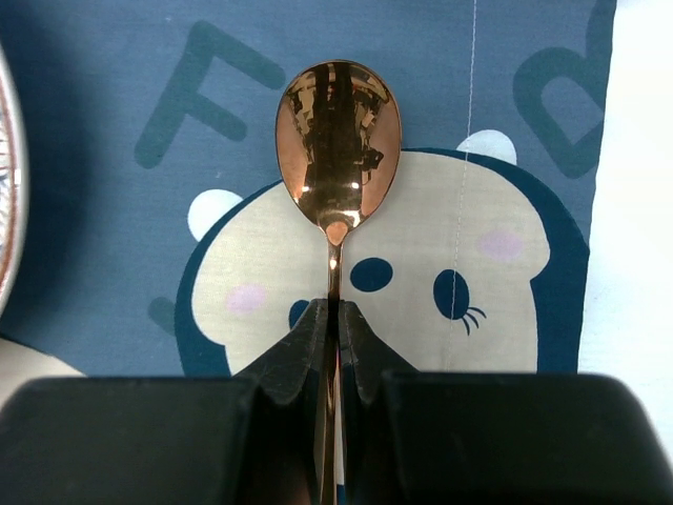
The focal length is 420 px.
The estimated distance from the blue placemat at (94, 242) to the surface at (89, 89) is six centimetres.
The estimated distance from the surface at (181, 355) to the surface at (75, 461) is fourteen centimetres.
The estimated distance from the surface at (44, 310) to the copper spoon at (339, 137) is thirteen centimetres.
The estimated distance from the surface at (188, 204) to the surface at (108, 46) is six centimetres.
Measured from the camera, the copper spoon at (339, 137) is thirteen centimetres away.
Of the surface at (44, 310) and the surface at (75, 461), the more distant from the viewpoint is the surface at (44, 310).
